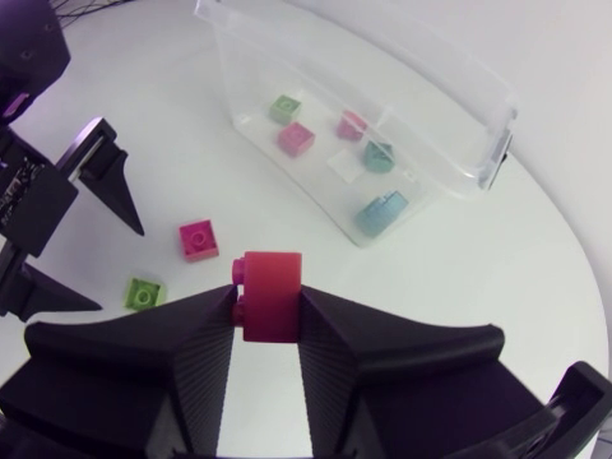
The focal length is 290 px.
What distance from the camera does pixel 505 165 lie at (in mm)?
432

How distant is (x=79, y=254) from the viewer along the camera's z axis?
0.242 metres

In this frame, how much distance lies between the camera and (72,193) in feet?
0.351

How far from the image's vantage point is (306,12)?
0.293m

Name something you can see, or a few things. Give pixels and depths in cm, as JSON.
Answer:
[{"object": "red brick", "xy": [270, 287], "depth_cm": 9.9}, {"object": "container", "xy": [448, 166], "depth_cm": 14.0}]

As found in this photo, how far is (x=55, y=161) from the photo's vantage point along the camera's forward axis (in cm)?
28.0

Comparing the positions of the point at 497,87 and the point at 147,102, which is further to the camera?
the point at 147,102

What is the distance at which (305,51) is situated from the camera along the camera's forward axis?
16.1cm

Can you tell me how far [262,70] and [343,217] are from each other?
161 millimetres

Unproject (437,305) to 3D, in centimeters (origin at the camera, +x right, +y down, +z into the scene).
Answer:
(15.0, 8.5, 29.5)

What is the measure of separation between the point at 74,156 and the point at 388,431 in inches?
8.50

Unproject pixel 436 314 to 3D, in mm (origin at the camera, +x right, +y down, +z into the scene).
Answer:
(147, 94, 290)

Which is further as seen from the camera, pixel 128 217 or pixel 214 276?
pixel 214 276

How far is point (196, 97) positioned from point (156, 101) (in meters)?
0.062

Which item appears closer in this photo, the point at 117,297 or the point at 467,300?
the point at 117,297

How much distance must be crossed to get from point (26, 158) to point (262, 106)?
215mm

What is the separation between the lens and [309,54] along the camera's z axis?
0.527 feet

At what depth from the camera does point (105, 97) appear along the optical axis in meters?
0.341
